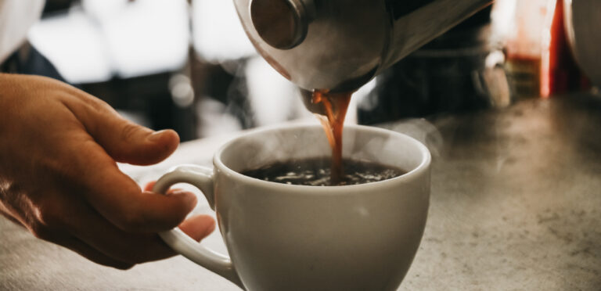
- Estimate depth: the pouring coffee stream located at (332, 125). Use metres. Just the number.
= 0.400
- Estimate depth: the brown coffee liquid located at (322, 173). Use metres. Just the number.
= 0.425
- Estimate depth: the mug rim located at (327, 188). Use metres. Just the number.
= 0.341
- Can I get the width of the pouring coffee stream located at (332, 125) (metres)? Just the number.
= 0.010
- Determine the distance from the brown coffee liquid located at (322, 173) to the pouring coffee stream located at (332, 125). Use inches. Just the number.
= 1.4
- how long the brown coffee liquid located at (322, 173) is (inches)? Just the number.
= 3.2
